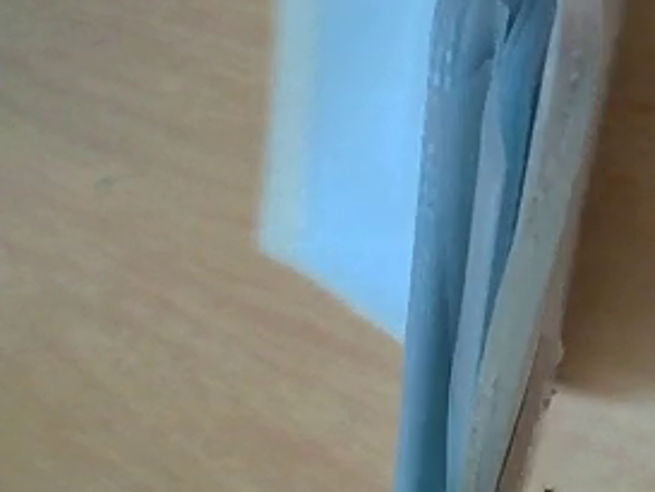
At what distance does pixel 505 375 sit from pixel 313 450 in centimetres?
15.4

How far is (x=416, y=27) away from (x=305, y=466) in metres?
0.117

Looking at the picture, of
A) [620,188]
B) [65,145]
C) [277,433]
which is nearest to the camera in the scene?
[620,188]

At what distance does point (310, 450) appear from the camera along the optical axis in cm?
23.7

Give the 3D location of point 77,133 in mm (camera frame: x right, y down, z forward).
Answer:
(-66, -31, 269)

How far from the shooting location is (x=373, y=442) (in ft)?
0.722

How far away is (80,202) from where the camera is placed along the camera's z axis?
278 mm

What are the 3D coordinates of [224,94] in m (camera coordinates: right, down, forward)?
(-0.023, -0.035, 0.222)

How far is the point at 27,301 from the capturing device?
1.037 feet

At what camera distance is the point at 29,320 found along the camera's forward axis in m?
0.320

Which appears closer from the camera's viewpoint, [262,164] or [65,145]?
[262,164]

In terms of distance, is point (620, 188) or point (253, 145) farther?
point (253, 145)

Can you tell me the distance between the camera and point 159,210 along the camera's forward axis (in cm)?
25.3

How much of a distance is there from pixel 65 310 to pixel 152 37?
10.3 centimetres

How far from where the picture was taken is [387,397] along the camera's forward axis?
0.696 ft

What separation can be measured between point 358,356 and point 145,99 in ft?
0.279

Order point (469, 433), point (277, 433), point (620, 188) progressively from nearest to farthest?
1. point (469, 433)
2. point (620, 188)
3. point (277, 433)

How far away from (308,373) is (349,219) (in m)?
0.045

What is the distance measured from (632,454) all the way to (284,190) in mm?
96

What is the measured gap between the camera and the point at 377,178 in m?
0.195

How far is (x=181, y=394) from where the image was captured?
27.1cm

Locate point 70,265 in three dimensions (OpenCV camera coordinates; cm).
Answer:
(-7.4, 0.6, 29.2)

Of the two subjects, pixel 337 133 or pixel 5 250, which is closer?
pixel 337 133
